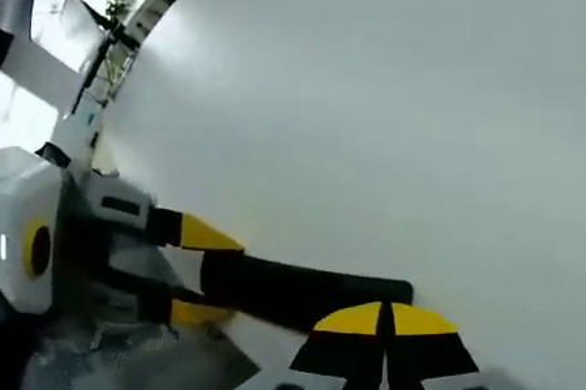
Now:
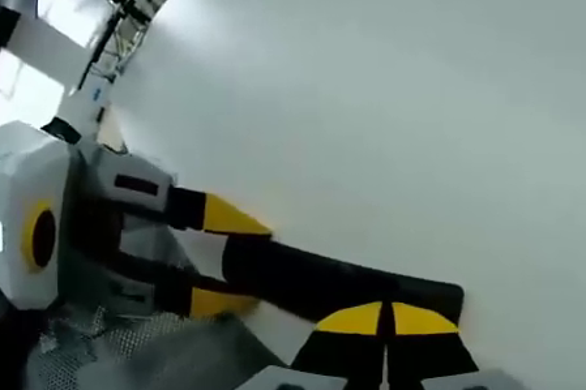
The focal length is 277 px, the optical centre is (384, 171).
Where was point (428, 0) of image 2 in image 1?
[394, 13]
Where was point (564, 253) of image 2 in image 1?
[535, 258]
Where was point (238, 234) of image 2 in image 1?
[213, 250]
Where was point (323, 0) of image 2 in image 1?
[296, 20]
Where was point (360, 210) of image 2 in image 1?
[326, 222]
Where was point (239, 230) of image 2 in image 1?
[214, 246]
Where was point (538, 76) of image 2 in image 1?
[502, 79]
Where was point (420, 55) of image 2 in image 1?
[385, 68]
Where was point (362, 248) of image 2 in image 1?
[328, 258]
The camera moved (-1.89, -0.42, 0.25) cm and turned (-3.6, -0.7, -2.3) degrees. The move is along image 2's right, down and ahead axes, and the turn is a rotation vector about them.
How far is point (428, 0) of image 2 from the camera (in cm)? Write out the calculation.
Same point in image 1: (394, 13)
Lens distortion: too large to triangulate
Depth ≈ 18.6 cm
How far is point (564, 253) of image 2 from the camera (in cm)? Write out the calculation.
Same point in image 1: (535, 258)
Lens distortion: too large to triangulate
Depth ≈ 11.8 cm
